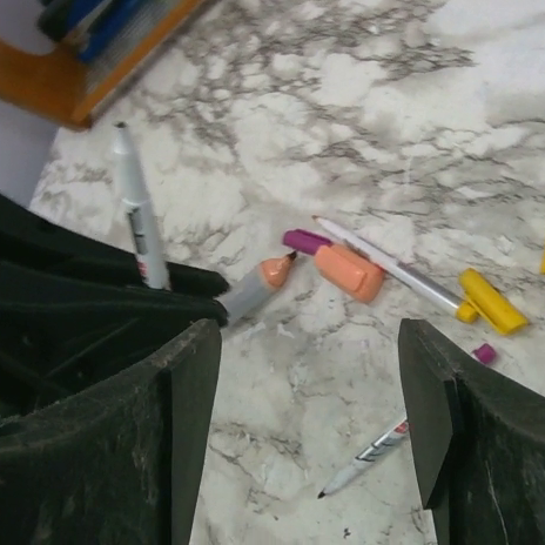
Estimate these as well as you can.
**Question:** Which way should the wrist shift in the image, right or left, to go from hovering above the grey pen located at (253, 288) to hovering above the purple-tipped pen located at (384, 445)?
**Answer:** Right.

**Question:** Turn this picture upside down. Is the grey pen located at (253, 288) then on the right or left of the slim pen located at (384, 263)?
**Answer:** Right.

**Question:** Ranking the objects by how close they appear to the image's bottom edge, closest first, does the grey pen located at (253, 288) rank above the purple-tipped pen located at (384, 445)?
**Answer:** No.

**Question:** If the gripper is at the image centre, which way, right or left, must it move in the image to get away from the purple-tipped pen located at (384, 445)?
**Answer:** Left.

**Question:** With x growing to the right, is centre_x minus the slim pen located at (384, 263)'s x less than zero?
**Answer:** Yes.

